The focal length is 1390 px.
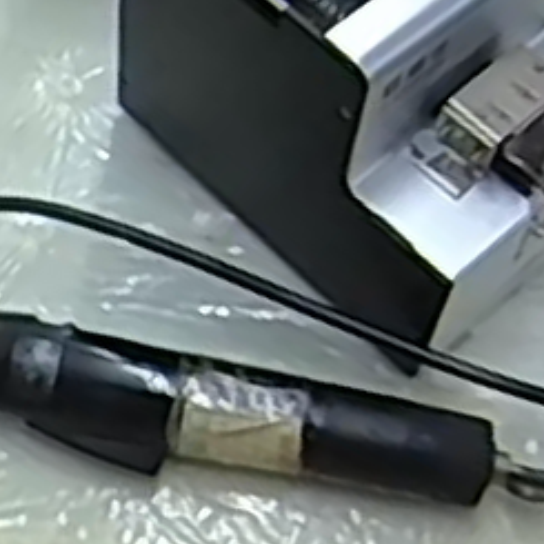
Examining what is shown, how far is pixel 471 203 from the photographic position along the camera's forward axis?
1.732ft

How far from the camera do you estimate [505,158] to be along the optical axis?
0.52 m

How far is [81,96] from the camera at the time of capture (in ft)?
2.06

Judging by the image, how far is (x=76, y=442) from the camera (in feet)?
1.73

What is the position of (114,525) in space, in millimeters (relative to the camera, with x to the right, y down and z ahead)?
(-59, 93, 525)

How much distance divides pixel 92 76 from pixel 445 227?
0.19m

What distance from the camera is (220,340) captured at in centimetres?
57.2

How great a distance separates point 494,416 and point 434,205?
9.1 centimetres

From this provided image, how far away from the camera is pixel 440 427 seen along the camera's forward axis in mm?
526

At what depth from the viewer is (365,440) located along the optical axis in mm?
521

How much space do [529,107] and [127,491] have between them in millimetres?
209

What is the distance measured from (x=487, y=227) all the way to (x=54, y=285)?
17.9 centimetres

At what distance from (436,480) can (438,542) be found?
0.083 ft

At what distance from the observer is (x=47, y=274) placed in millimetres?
577

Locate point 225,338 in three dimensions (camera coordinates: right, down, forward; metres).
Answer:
(-0.019, 0.027, 0.572)

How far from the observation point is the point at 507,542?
535mm

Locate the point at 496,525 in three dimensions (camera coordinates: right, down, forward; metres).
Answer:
(0.084, 0.095, 0.537)
